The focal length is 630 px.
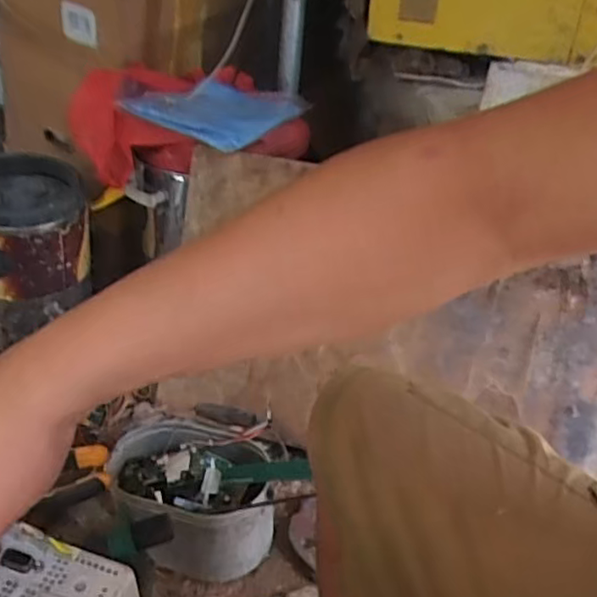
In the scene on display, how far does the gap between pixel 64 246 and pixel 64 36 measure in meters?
0.466

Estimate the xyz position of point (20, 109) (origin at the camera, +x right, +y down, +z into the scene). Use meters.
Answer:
(-0.654, -0.444, 1.471)

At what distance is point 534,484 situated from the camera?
0.431 meters

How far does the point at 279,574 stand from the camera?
0.900 m

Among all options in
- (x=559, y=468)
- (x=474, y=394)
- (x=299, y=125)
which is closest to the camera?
(x=559, y=468)

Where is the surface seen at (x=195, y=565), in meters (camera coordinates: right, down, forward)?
(-0.143, 0.370, 0.868)

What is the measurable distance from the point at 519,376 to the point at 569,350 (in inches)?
3.44

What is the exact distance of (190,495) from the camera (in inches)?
35.74

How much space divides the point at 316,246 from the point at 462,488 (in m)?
0.255

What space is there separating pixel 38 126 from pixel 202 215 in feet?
1.955

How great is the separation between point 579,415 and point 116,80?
1.002 m

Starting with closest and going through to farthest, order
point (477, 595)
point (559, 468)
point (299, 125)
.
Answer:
point (477, 595), point (559, 468), point (299, 125)

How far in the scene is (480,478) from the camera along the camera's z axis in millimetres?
436

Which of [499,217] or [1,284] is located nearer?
[499,217]

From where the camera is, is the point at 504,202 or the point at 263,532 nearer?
the point at 504,202

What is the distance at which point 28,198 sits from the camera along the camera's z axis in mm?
1364

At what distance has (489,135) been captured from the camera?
0.872 ft

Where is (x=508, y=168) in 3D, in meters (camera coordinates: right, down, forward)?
(0.085, -0.053, 0.253)

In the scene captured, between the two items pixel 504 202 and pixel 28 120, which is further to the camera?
pixel 28 120

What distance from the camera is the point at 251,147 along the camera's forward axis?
1.158 m

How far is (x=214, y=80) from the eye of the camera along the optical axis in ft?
4.581

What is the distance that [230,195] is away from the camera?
1.160 metres

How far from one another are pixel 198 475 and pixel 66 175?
0.748 meters
